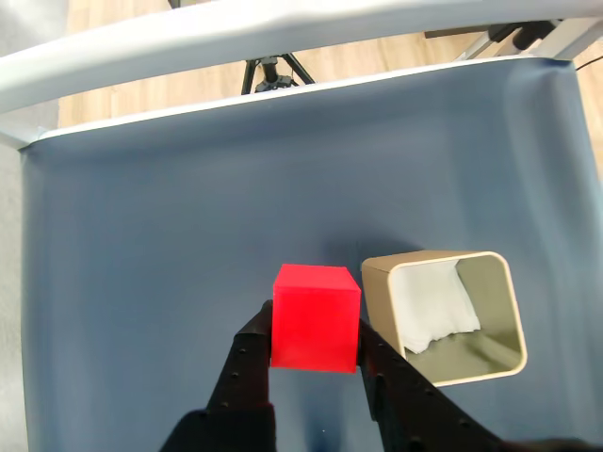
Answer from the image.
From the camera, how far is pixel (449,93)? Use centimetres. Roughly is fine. around 24 cm
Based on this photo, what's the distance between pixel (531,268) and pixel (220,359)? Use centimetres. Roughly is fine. around 32 cm
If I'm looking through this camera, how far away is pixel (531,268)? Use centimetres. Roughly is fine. around 23 cm
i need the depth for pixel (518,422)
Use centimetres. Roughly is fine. around 22 cm
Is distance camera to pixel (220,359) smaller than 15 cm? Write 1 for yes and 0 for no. 0
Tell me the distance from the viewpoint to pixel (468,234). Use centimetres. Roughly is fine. around 24 cm
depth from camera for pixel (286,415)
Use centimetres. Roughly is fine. around 23 cm
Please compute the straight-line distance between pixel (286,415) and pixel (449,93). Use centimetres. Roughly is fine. around 36 cm
